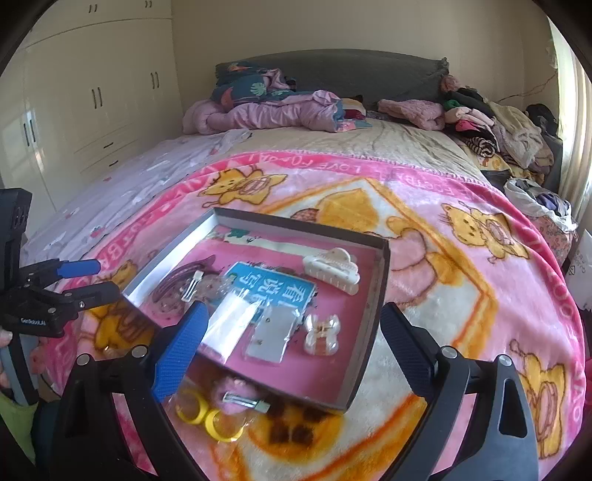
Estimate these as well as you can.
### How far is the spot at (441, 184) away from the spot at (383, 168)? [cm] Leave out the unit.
17.8

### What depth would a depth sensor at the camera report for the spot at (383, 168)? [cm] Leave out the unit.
59.4

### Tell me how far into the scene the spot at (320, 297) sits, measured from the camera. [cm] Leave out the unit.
27.0

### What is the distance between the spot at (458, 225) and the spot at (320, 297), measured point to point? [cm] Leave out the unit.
33.2

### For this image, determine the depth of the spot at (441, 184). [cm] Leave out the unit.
52.8

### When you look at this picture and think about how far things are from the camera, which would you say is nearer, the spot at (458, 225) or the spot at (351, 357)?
spot at (351, 357)

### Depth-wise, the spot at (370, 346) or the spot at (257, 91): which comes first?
spot at (370, 346)

